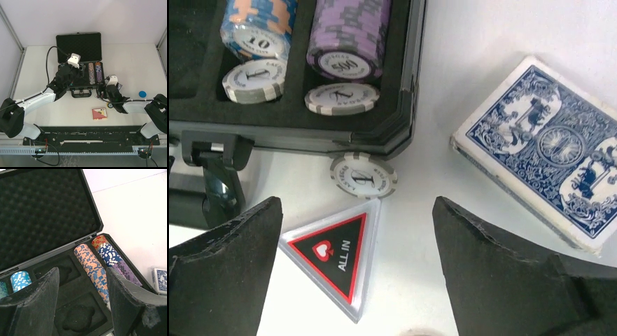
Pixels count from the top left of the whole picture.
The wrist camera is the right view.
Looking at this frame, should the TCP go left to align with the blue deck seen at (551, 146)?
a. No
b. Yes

a

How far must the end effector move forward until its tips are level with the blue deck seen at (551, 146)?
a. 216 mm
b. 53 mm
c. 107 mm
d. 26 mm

d

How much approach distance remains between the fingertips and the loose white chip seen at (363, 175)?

24 mm

